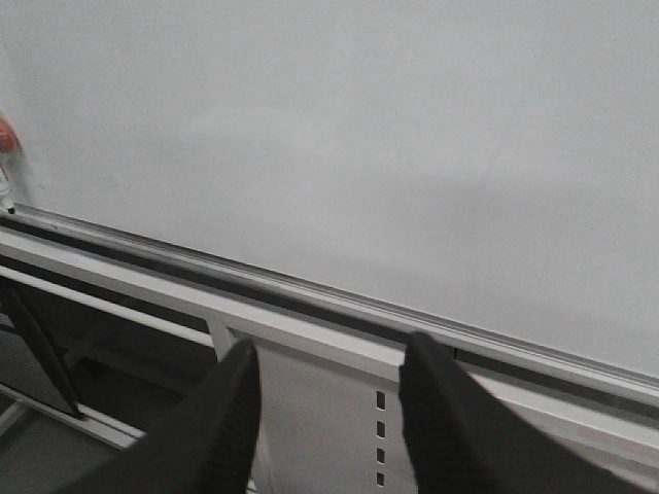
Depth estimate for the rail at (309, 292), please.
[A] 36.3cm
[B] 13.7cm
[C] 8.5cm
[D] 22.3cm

A

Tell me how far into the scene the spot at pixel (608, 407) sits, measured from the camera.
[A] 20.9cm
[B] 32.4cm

B

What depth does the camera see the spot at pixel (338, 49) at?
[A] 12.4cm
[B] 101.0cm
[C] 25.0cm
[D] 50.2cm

C

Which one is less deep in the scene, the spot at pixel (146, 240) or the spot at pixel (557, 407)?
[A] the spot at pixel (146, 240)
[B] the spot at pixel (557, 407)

B

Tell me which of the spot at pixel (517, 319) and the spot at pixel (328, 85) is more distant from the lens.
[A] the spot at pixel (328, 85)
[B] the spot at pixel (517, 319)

B

